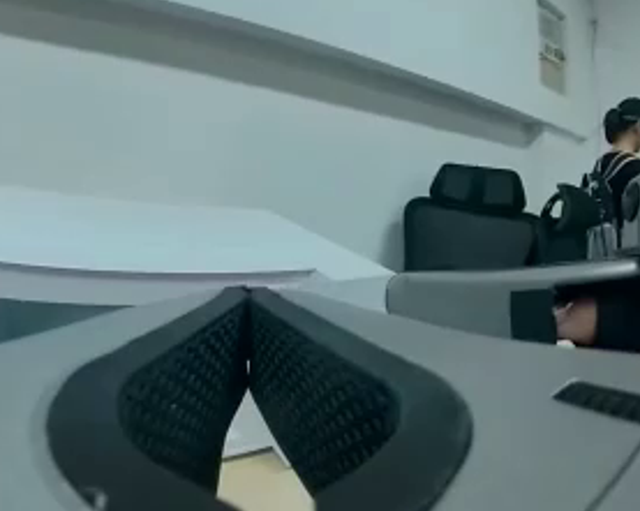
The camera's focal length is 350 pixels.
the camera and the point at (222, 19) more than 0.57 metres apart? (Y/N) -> Y
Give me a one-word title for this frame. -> Office
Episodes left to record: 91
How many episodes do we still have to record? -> 91 episodes
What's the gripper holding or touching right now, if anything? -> It isn't holding anything; the textured black fingertips just meet each other at the top.
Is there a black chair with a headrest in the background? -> Yes, against the wall.
